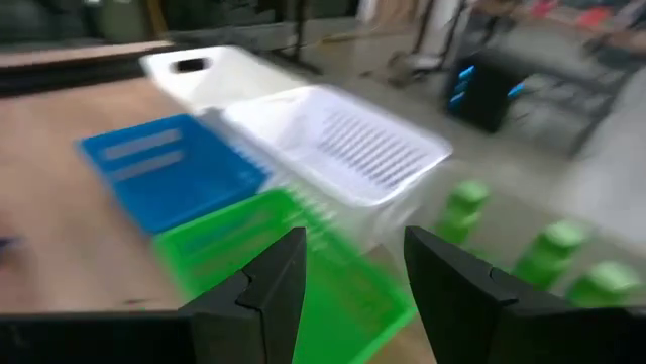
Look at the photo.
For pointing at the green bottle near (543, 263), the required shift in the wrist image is down.
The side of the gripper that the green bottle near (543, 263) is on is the right.
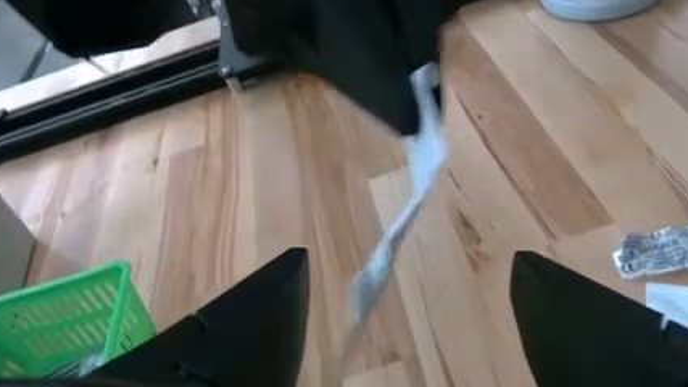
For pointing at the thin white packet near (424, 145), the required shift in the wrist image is up.
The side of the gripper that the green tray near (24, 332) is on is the left.
